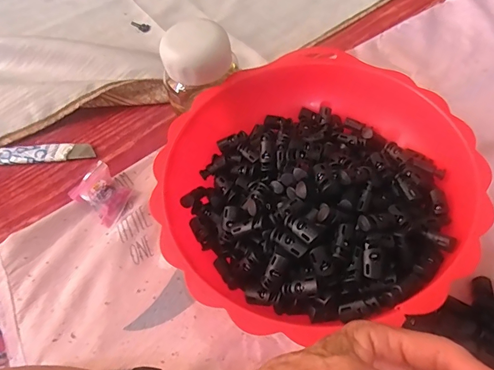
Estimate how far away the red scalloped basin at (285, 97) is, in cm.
33.3
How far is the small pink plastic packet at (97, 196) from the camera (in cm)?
37.7
